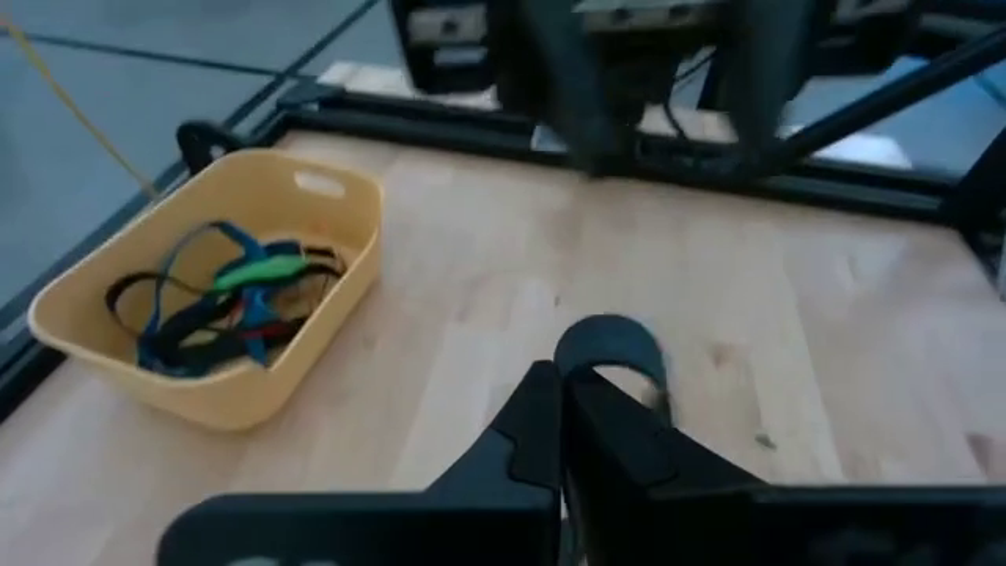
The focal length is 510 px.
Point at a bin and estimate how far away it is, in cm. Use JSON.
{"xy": [288, 197], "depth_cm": 41.3}
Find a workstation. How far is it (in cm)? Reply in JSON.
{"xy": [822, 315], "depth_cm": 41.3}
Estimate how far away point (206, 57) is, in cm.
256.0
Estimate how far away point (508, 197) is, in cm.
50.2
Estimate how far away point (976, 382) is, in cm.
37.4
